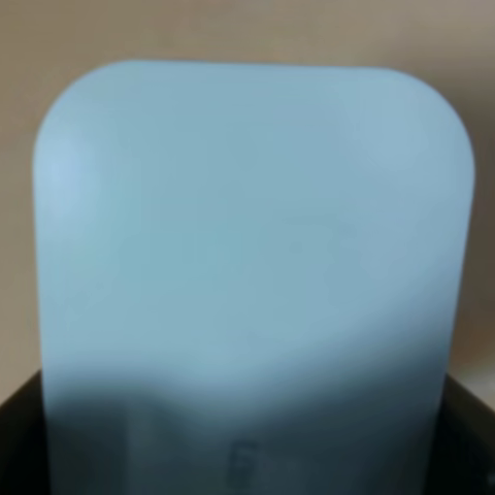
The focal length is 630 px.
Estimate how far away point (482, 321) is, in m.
0.23
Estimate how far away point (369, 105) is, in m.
0.08
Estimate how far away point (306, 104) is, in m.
0.08
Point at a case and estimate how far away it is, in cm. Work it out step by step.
Pixel: (248, 258)
Opposite edges: (38, 277), (460, 277)
Size in the image = 460 - 38 = 422 px
Actual size ≈ 5.7 cm
Depth = focal length × actual size / size in the image = 630 × 5.7 / 422 = 8.5 cm
